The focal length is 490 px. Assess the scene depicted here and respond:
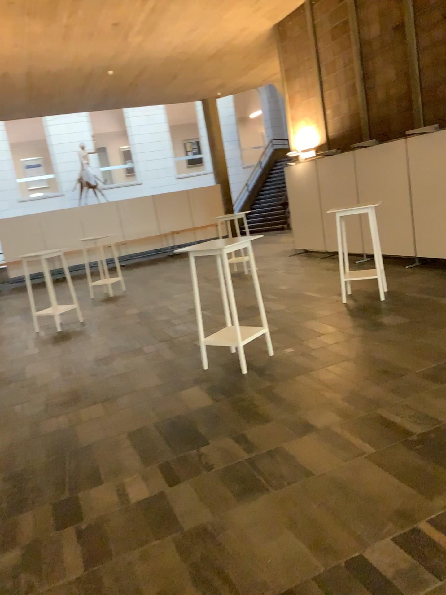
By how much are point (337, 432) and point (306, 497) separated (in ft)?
2.25

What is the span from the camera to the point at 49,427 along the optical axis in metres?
3.95

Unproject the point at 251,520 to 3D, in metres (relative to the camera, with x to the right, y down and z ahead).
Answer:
(0.14, 1.13, 2.44)

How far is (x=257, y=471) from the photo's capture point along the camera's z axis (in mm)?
2855

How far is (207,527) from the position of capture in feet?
8.05

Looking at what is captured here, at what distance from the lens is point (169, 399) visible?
4.11 metres

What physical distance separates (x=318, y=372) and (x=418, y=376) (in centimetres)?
80

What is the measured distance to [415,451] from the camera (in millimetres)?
2783

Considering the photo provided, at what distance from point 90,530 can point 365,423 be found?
1.76 metres

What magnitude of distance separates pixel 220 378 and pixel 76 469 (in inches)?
60.6

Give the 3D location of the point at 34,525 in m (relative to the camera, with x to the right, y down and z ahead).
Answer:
(-1.03, 1.29, 2.73)

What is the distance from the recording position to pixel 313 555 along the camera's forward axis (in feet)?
7.05

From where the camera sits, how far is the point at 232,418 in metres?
3.59

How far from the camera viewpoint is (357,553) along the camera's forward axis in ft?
6.97

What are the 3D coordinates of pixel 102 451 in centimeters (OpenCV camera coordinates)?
(-83, 111, 342)

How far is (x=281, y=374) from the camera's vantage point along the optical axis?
4242mm

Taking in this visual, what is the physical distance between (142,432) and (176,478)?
75 centimetres
